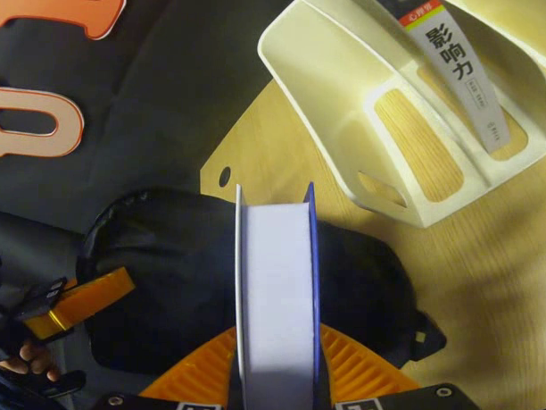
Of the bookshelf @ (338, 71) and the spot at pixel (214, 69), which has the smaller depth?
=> bookshelf @ (338, 71)
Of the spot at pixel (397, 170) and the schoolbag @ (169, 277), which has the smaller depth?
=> schoolbag @ (169, 277)
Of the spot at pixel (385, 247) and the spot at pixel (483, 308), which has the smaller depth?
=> spot at pixel (483, 308)
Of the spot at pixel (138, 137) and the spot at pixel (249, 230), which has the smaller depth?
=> spot at pixel (249, 230)
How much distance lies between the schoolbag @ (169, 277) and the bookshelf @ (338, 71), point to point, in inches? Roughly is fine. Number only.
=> 13
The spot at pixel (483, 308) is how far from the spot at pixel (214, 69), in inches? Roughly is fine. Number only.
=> 26
